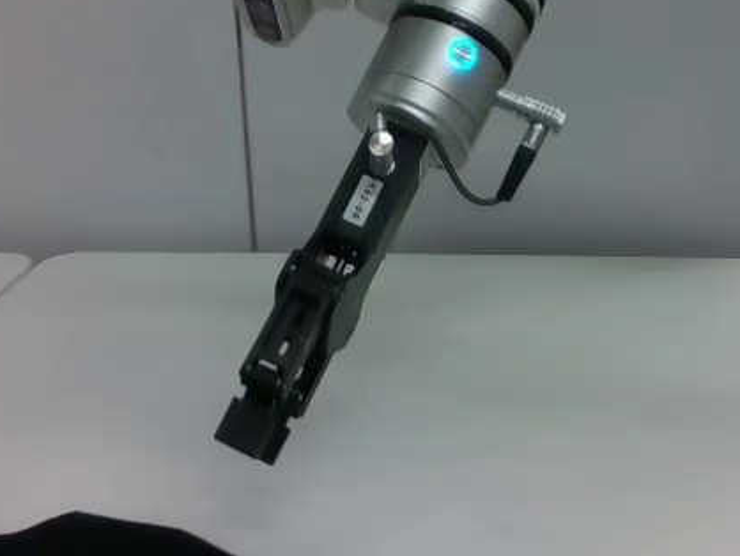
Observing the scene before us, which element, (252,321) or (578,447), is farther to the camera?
(252,321)

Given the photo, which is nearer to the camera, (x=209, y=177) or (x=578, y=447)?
(x=578, y=447)

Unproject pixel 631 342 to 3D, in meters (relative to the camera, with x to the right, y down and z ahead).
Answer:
(0.153, 0.038, 0.647)

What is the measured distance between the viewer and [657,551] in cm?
45.6

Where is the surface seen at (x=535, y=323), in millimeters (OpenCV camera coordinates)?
(103, 28, 679)

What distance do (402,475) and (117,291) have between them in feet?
1.021

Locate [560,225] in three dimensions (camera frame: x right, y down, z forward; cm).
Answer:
(14.1, -3.9, 80.7)

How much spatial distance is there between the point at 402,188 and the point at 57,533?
0.204 meters

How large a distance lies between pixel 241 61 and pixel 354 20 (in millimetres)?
88

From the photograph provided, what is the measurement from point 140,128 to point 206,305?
0.167 meters

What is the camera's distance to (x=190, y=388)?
603mm

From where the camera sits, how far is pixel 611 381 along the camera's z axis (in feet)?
1.969

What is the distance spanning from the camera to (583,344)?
25.42 inches

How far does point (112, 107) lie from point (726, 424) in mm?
484

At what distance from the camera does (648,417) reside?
0.563m

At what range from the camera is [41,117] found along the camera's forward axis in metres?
0.801

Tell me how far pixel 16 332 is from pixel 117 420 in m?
0.150

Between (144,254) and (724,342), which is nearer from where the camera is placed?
(724,342)

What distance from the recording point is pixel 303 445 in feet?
1.782

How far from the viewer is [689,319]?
67.8 centimetres

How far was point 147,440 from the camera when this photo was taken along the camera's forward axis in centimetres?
55.0

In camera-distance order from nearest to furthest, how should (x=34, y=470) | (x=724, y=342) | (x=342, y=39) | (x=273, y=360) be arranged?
(x=273, y=360)
(x=34, y=470)
(x=724, y=342)
(x=342, y=39)

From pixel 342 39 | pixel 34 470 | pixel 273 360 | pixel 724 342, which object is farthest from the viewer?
pixel 342 39
